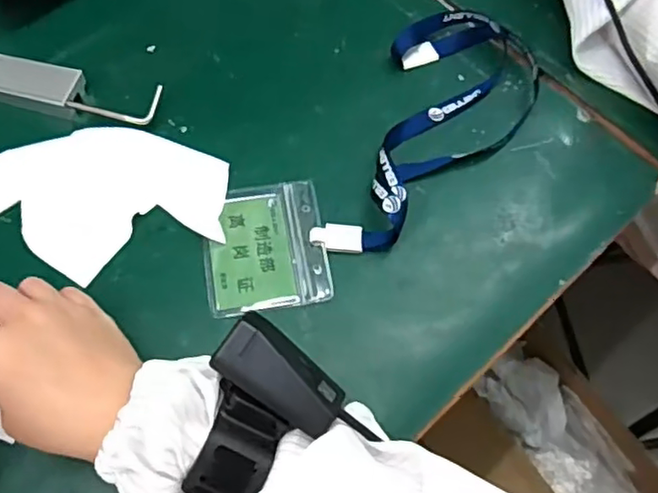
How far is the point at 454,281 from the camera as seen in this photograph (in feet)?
1.432

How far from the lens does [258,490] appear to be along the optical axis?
0.294 m

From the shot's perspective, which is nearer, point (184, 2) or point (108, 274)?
point (108, 274)

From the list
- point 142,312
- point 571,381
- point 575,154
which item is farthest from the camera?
point 571,381

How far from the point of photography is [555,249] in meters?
0.447

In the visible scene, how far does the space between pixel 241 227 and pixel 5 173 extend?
0.176 m

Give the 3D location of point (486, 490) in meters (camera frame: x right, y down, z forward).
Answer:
(0.079, 0.123, 0.303)

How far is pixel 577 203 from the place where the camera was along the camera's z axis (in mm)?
468

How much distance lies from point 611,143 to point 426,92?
0.511 ft

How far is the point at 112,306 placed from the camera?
41.3cm

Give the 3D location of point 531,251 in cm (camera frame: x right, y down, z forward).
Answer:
(15.0, 0.3, 44.8)

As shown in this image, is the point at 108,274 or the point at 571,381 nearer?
the point at 108,274

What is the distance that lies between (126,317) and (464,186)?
270mm

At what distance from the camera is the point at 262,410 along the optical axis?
31.5 cm

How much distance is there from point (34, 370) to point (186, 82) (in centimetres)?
28.0

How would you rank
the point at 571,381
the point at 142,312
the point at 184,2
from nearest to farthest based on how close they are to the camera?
the point at 142,312 → the point at 184,2 → the point at 571,381

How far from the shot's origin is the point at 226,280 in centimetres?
42.3

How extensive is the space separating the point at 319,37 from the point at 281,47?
0.116 feet

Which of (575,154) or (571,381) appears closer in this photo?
(575,154)

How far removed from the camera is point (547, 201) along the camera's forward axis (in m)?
0.470

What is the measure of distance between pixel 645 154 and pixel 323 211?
0.270 meters

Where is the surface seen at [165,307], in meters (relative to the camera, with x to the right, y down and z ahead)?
(-0.112, 0.042, 0.414)

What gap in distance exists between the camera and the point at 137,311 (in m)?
0.412
